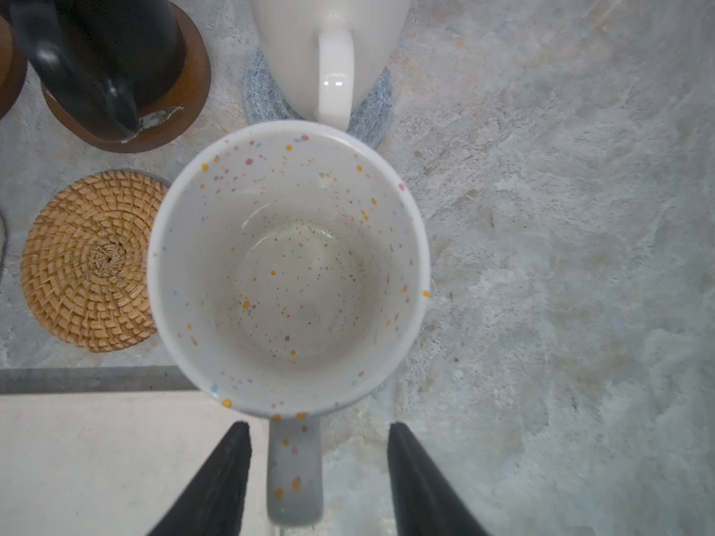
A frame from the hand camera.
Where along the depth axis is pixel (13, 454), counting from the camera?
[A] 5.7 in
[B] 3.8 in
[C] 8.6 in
[A] 5.7 in
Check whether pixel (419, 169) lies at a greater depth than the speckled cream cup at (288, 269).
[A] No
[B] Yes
[B] Yes
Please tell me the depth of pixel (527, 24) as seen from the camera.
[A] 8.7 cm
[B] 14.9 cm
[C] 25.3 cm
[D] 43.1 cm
[C] 25.3 cm
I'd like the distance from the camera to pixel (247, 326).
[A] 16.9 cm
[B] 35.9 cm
[A] 16.9 cm
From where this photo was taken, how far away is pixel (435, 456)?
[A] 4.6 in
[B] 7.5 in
[B] 7.5 in
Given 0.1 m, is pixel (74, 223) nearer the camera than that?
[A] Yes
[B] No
[B] No
